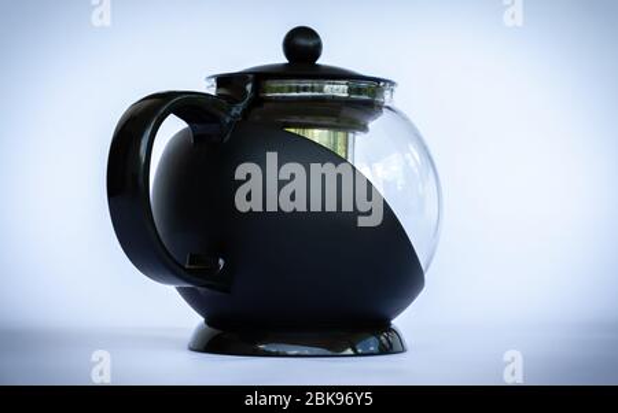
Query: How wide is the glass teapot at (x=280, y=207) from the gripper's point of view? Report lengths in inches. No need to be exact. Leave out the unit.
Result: 7
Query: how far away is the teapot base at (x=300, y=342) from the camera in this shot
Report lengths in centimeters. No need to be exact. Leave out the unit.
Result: 125
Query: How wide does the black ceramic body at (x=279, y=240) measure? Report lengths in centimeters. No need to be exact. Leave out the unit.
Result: 16
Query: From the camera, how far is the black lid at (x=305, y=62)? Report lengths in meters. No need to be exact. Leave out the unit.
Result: 1.29
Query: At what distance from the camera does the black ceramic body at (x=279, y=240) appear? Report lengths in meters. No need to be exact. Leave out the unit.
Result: 1.23
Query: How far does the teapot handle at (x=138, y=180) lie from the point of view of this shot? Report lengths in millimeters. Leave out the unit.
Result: 1214
